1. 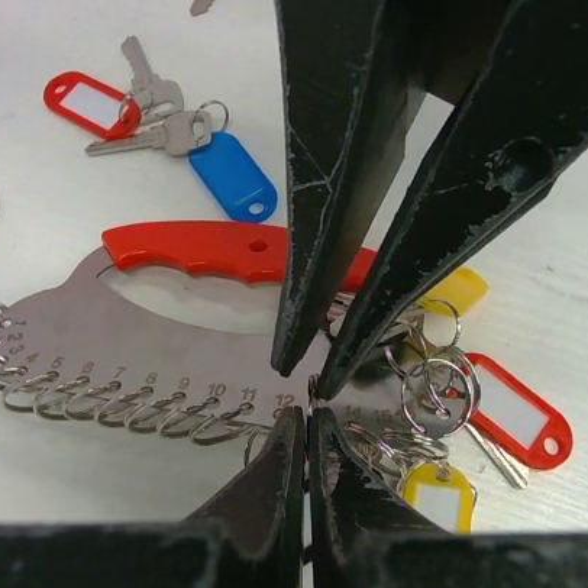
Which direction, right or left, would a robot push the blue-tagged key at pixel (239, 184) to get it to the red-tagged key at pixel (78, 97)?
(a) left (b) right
(a) left
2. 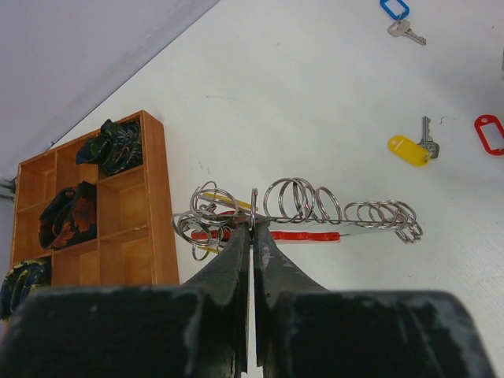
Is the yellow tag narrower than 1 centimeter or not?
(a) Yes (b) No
(b) No
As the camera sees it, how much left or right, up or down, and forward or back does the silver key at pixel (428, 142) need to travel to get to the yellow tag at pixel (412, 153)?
1.8 centimeters left, then 1.3 centimeters down, then 0.1 centimeters back
